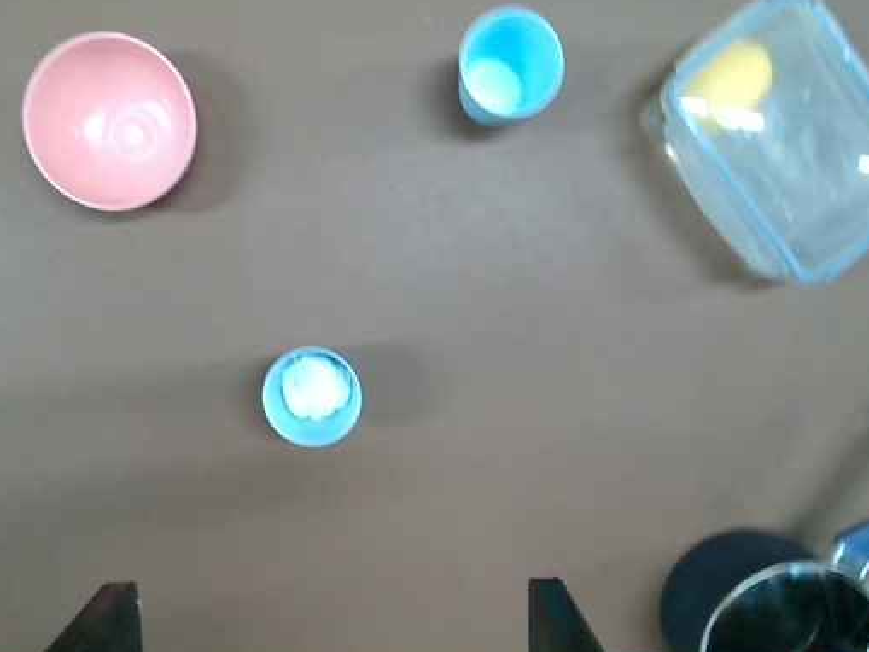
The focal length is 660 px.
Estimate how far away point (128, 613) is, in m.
0.144
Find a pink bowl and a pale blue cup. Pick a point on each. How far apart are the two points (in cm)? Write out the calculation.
Pink bowl: at (108, 106), depth ≈ 54.4 cm
Pale blue cup: at (509, 50), depth ≈ 53.6 cm
Offset in the image plane ≈ 33.3 cm
Depth offset = 54.4 - 53.6 = 0.8 cm
Total distance = √(offset in the image plane² + depth offset²) = √(33.3² + 0.8²) = 33.3 cm
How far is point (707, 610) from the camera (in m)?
0.545
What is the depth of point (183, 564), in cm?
60.9
